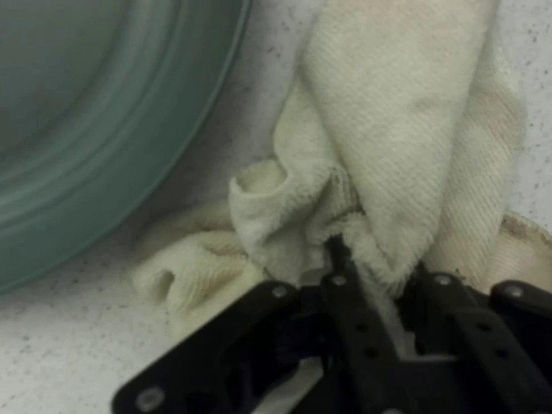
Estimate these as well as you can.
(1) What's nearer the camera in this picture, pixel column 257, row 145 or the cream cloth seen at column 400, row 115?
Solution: the cream cloth seen at column 400, row 115
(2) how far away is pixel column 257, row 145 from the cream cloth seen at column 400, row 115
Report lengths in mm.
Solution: 57 millimetres
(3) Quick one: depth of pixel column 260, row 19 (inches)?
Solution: 6.2 inches
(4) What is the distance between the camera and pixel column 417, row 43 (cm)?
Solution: 14.1 centimetres
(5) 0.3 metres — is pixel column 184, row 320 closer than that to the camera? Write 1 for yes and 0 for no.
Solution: 1
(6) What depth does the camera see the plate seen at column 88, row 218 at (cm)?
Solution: 13.9 centimetres
